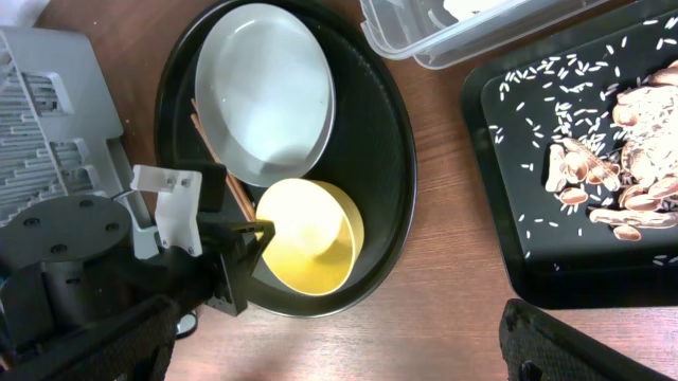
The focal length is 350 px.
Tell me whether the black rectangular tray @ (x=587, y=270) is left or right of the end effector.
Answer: right
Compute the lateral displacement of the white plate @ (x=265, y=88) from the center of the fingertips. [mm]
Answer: left: 80
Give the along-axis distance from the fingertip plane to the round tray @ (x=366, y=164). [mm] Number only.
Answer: 247
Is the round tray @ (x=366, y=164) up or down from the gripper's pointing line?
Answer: down
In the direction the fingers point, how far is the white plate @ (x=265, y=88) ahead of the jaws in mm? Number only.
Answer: 316
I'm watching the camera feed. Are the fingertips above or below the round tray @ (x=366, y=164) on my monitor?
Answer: below
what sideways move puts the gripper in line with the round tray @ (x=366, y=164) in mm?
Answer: right: 28
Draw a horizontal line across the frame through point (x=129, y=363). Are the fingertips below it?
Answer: no
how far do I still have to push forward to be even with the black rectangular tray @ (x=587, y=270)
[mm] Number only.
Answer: 146
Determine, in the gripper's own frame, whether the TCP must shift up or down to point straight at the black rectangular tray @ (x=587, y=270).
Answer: down
